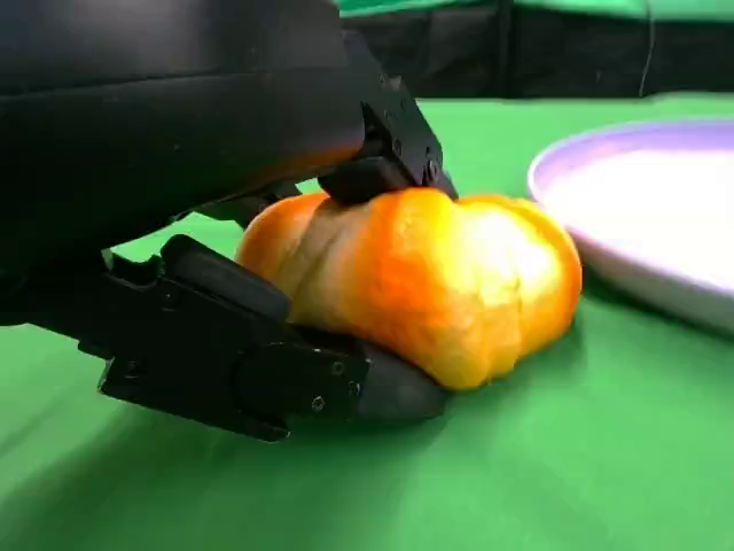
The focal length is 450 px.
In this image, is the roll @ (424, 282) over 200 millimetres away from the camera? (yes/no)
no

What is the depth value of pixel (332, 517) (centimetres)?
It's about 10.2 centimetres away.

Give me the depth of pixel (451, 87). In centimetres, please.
88.3 centimetres from the camera.

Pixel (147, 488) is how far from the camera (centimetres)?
Roughly 11.3 centimetres.

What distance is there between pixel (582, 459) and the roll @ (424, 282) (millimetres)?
About 60 millimetres.

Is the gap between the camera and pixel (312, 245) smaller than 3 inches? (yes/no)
no

